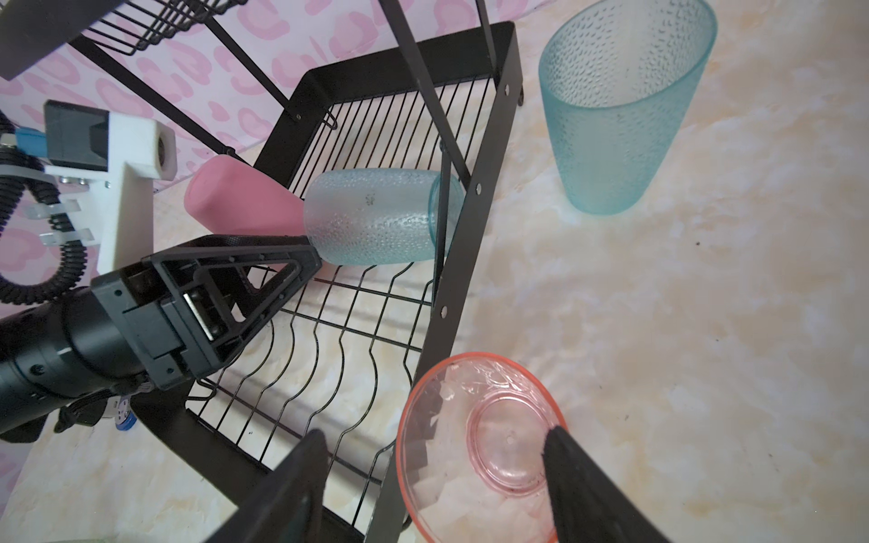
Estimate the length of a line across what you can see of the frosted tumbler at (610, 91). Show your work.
Real size ≈ 8.1 cm
Edge pixels: (540, 62), (681, 122)
Size in pixels = √((681 − 540)² + (122 − 62)²) = 153 px
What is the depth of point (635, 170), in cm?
18.7
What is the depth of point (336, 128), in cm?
43.1
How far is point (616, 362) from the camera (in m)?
0.205
